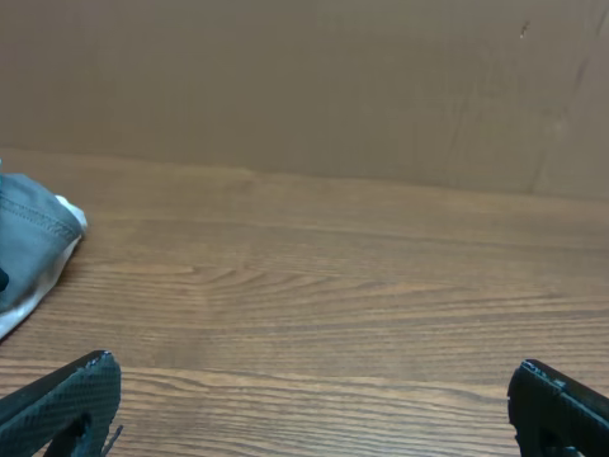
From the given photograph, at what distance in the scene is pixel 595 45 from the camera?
0.516 metres

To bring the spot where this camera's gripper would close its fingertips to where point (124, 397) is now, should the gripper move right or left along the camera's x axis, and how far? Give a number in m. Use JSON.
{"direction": "left", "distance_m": 0.120}

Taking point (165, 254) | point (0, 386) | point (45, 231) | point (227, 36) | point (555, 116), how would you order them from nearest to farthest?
point (0, 386)
point (45, 231)
point (165, 254)
point (227, 36)
point (555, 116)

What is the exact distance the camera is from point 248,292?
1.226 ft

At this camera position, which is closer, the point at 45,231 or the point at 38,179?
the point at 45,231

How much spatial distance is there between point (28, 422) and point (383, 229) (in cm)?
45.0

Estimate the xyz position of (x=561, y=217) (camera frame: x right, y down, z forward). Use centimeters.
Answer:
(36.3, -1.5, 56.6)

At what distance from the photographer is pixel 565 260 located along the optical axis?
466mm

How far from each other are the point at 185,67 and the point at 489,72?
398 mm

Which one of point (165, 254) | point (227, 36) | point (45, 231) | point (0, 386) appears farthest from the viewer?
point (227, 36)

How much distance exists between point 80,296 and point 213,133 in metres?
0.308

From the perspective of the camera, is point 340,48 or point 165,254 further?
point 340,48

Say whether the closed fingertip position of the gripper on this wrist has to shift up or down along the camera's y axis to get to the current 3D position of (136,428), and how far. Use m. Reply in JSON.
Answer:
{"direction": "down", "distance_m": 0.089}

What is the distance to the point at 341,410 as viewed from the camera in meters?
0.277

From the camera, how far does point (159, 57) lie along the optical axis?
0.530 meters

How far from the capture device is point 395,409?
0.281 meters

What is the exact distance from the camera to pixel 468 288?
0.405m

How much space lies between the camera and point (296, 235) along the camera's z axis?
1.527 ft

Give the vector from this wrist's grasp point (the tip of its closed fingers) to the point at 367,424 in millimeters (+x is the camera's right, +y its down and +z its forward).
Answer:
(39, 95, 174)

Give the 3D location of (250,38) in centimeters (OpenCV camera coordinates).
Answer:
(-6.7, -23.7, 51.6)

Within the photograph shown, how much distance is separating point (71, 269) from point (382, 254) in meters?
0.304

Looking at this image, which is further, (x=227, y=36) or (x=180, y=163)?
(x=180, y=163)

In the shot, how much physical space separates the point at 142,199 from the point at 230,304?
22.1 centimetres

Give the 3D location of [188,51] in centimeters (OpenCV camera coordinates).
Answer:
(-14.7, -22.4, 52.6)

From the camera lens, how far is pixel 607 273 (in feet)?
1.475

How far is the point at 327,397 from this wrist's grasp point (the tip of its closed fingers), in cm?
20.8

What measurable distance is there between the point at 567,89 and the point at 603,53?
56 mm
